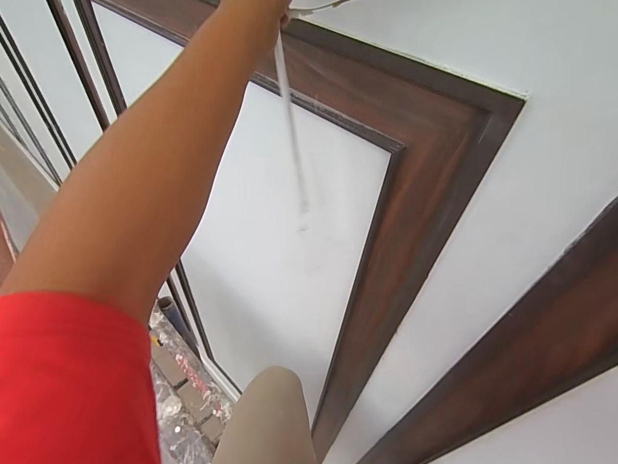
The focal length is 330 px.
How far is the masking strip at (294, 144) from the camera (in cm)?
38.6
